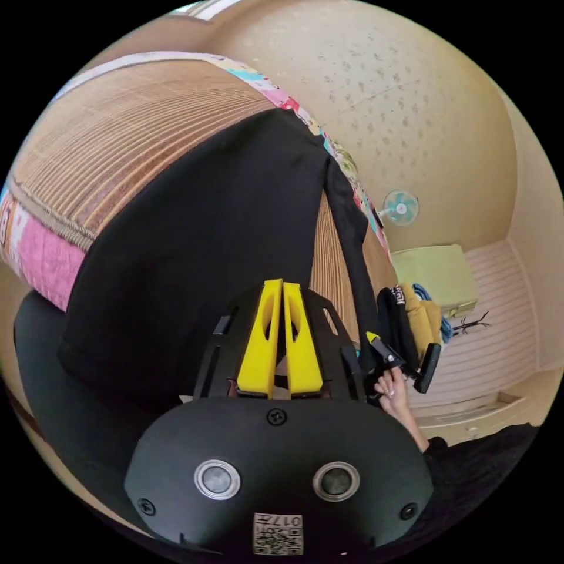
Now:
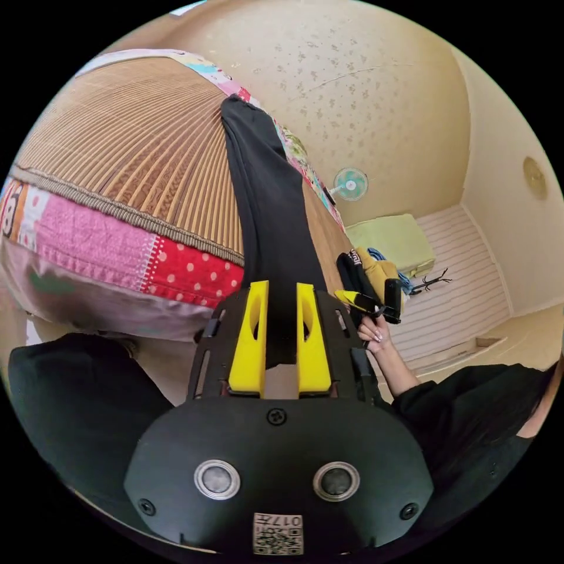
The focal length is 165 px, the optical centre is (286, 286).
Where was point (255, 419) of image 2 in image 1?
on the gripper
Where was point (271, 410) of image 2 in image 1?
on the gripper
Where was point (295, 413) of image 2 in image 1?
on the gripper
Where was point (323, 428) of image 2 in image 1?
on the gripper
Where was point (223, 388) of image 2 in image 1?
on the gripper
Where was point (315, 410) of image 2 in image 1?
on the gripper
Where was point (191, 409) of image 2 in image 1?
on the gripper
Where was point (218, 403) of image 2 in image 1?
on the gripper
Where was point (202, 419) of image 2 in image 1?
on the gripper
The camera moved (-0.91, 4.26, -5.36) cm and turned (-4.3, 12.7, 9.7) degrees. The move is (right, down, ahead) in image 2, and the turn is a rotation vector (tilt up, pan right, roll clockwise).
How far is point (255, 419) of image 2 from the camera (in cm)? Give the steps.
In image 1: it moves with the camera, so can't triangulate
Depth by eye ≈ 4.4 cm
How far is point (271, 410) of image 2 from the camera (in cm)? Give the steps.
In image 1: it moves with the camera, so can't triangulate
Depth by eye ≈ 4.7 cm
